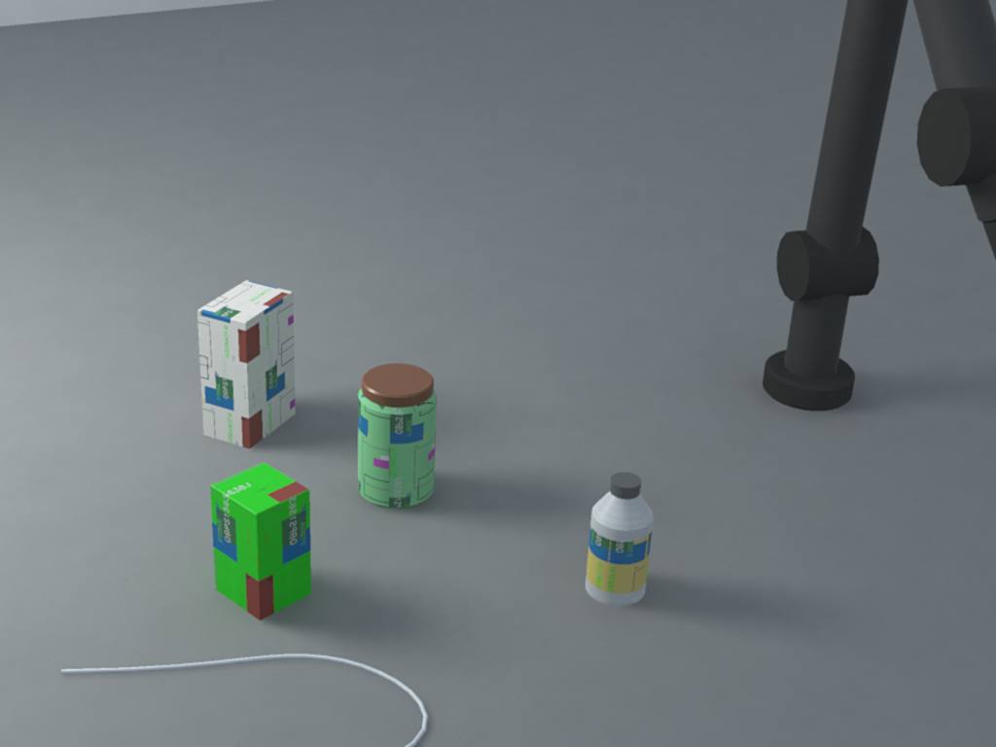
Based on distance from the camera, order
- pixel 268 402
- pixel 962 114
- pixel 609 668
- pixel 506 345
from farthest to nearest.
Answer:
pixel 506 345
pixel 268 402
pixel 609 668
pixel 962 114

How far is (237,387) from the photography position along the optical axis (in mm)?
1690

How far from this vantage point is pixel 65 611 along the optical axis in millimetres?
1435

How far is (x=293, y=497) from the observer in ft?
4.618

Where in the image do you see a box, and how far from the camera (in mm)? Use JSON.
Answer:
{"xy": [247, 363], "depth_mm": 1670}

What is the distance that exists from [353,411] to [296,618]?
417mm

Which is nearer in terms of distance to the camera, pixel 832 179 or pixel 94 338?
pixel 832 179

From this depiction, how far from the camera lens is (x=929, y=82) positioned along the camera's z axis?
127.56 inches

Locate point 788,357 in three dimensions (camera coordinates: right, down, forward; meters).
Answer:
(0.370, -0.020, 1.885)

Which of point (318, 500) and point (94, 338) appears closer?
point (318, 500)

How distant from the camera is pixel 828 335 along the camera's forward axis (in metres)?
1.842

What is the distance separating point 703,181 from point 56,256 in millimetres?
1110

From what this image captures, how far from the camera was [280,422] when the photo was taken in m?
1.771

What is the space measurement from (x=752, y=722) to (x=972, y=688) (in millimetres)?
225

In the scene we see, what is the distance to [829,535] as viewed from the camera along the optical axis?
5.301ft

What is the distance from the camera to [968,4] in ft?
4.565

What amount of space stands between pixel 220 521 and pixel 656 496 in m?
0.508

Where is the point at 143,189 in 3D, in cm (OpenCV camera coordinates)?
(-58.6, -30.5, 244.7)
